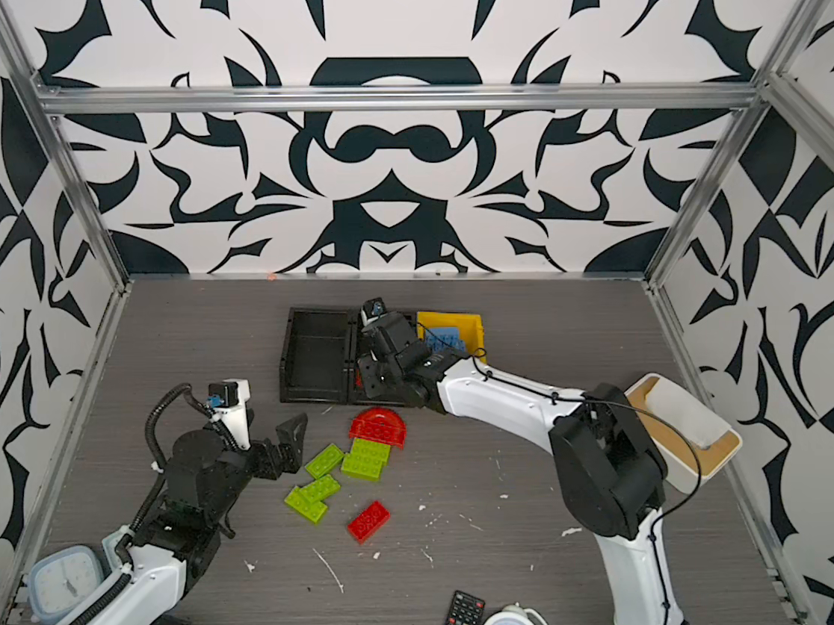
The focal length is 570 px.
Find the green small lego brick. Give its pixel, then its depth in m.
(327, 458), 0.961 m
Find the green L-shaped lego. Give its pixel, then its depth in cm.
(310, 499), 89.2 cm
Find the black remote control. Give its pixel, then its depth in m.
(462, 622), 0.792 m
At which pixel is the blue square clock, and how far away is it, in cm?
(58, 579), 80.9 cm
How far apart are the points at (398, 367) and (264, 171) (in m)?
0.54
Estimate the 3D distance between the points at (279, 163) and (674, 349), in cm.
88.7
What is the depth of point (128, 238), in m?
1.21
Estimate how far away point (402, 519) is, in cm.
90.1
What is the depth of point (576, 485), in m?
0.56
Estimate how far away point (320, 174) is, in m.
1.09
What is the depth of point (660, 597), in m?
0.62
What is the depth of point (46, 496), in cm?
97.3
